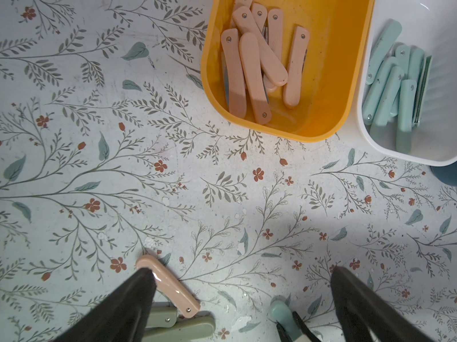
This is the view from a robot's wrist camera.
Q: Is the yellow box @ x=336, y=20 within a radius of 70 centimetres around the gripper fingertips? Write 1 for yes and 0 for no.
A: 1
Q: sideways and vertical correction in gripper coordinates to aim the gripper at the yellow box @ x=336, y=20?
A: 12.0 centimetres right, 14.0 centimetres up
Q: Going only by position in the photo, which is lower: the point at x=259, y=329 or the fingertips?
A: the point at x=259, y=329
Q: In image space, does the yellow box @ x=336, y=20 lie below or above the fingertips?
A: above
